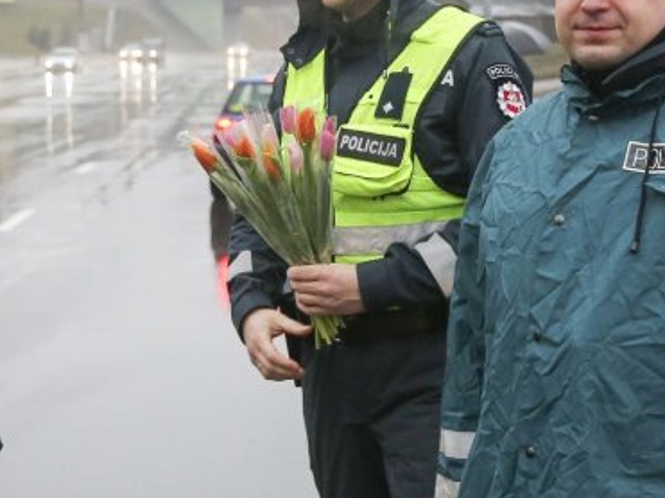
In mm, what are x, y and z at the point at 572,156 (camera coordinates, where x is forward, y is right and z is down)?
(2934, 395, -152)

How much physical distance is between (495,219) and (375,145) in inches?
35.5

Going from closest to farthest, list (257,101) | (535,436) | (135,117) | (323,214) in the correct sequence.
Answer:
(535,436) < (323,214) < (257,101) < (135,117)

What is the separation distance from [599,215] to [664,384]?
30 centimetres

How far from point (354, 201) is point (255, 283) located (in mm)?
400

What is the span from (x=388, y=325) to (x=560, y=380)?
1057 mm

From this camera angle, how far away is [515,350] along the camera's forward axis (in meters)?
2.91

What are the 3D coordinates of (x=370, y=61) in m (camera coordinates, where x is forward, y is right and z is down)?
(4.03, 0.08, -0.43)

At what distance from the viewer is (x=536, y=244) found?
2.91 metres

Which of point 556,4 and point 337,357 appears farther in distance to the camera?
point 337,357

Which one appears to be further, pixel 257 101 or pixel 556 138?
pixel 257 101

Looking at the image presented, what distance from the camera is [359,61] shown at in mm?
4057

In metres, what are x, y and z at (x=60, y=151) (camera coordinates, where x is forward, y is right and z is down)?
(29.04, -4.60, -1.66)

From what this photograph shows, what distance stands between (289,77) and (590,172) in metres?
1.53

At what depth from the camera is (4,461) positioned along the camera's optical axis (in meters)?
7.96

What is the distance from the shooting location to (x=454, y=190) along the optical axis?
3.92 metres

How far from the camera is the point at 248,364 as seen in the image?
34.1 ft

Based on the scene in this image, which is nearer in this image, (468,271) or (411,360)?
(468,271)

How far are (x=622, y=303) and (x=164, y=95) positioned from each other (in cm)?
5212

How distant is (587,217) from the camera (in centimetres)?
286

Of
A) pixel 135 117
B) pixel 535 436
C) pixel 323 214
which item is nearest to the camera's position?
pixel 535 436

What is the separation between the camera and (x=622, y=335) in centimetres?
276

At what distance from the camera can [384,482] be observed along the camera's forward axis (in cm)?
391
